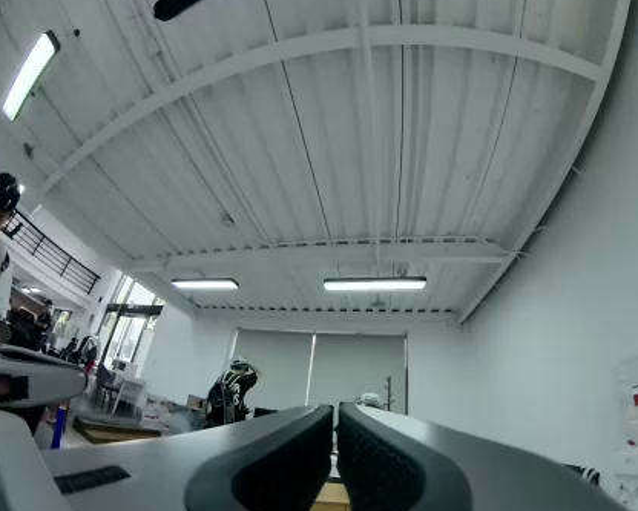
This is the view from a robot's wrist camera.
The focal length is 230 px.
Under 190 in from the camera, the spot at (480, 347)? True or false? True.
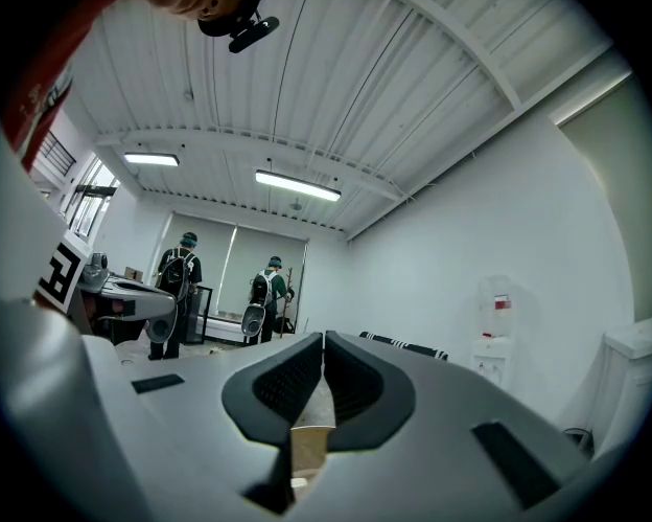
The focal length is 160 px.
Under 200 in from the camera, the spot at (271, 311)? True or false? True.
